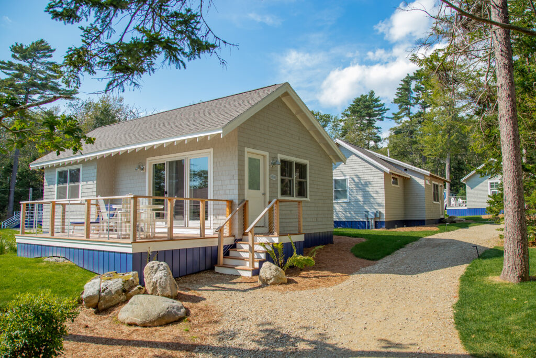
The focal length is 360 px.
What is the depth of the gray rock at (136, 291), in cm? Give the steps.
Opposite edges: (125, 295), (144, 288)
True size ≈ 35.2 cm
Apparent size = √((144 − 125)² + (295 − 288)²) = 20 px
Distance from the camera = focal length × true size / apparent size = 360 × 35.2 / 20 = 633.6 cm
